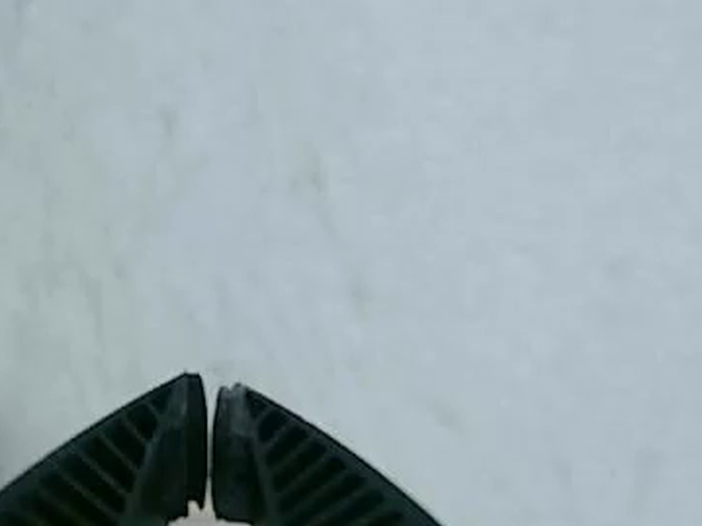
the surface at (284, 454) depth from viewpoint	4.8 in
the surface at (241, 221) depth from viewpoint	8.7 in
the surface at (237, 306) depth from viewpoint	8.3 in
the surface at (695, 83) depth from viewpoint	10.5 in
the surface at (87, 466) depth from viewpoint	4.4 in
